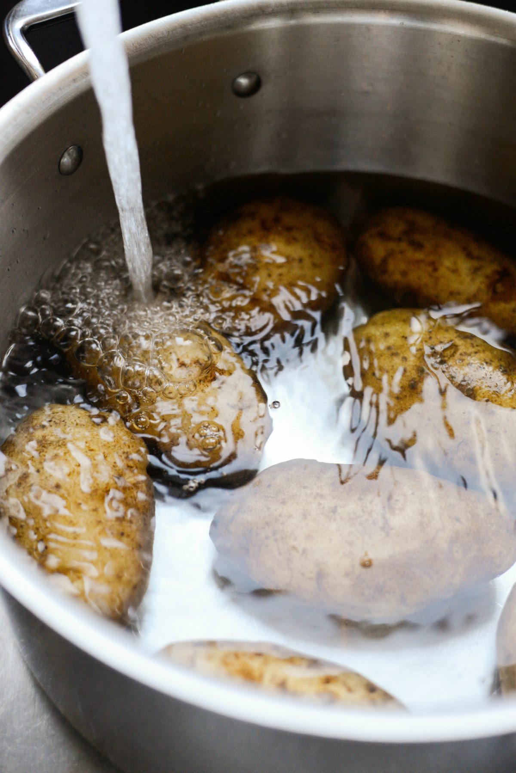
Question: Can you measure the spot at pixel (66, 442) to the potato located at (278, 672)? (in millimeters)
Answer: The distance is about 131 millimeters.

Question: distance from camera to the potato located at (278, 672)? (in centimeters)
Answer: Approximately 35.1 centimeters.

